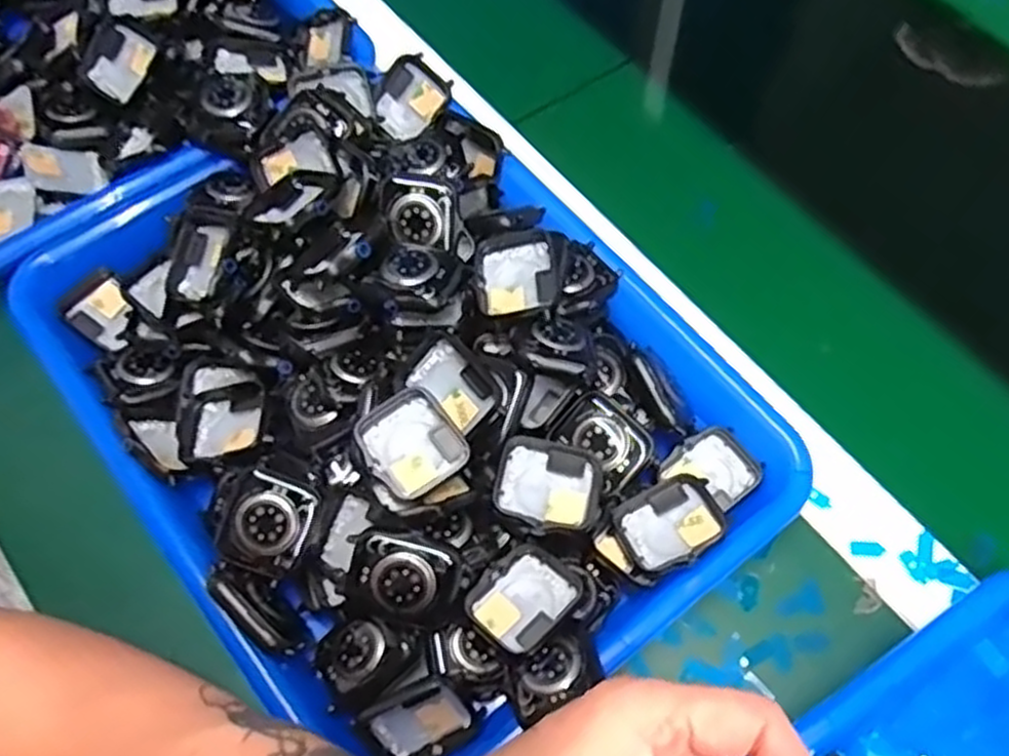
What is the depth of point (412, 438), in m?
0.320
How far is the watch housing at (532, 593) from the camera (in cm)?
31.9
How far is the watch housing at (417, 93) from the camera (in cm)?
43.0
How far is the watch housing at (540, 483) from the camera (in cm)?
32.5
